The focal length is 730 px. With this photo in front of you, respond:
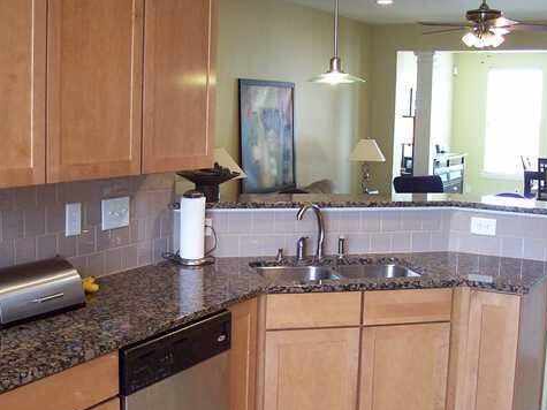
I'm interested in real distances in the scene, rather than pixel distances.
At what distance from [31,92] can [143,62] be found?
55 centimetres

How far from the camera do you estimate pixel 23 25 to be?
2138mm

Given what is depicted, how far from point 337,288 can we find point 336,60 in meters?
1.50

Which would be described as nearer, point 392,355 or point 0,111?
point 0,111

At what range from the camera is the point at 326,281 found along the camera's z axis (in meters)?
3.10

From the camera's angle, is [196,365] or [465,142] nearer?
[196,365]

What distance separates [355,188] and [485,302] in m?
6.13

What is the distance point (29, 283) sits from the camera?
7.69 feet

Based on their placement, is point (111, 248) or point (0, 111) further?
point (111, 248)

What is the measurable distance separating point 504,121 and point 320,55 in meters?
5.81

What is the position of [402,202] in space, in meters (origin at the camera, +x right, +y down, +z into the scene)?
(0.64, -0.01, 3.65)

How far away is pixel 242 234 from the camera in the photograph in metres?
3.45

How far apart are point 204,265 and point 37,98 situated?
49.7 inches

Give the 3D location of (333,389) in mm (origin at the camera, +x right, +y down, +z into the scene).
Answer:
(251, 776, 3094)

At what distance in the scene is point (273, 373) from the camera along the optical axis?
3.00m

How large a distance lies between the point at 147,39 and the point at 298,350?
138 centimetres

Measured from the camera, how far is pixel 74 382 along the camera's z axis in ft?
6.78

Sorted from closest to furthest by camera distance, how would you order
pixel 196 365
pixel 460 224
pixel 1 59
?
1. pixel 1 59
2. pixel 196 365
3. pixel 460 224

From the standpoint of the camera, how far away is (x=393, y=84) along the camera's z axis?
9279mm

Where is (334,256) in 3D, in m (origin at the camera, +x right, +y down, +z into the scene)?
(0.30, 0.25, 3.57)

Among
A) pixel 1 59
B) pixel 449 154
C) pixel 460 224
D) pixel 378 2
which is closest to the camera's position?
pixel 1 59

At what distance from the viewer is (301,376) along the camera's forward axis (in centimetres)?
304

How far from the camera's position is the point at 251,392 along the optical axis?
9.68ft
